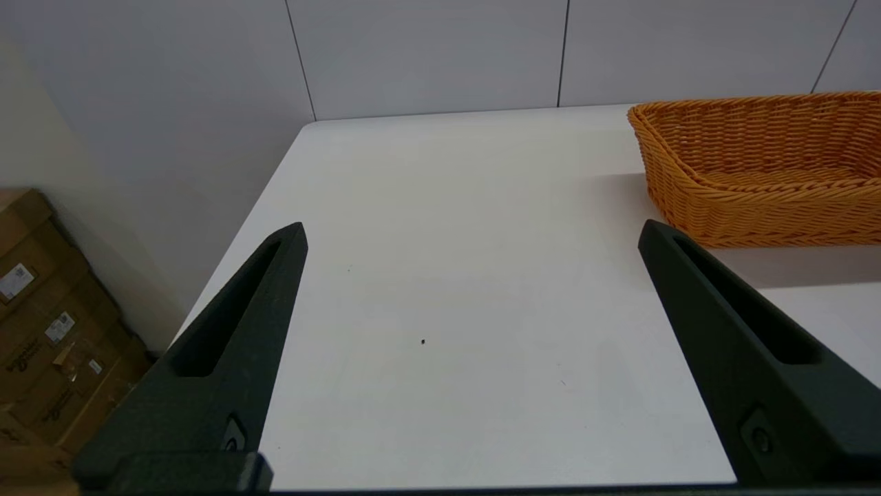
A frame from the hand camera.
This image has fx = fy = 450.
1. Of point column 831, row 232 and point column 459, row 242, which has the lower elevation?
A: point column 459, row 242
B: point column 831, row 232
A
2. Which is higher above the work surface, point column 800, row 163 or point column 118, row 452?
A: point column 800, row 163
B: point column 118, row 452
B
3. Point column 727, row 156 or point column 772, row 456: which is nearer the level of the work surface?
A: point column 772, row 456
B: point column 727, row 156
B
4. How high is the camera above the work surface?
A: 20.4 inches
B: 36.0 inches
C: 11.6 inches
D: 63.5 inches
C
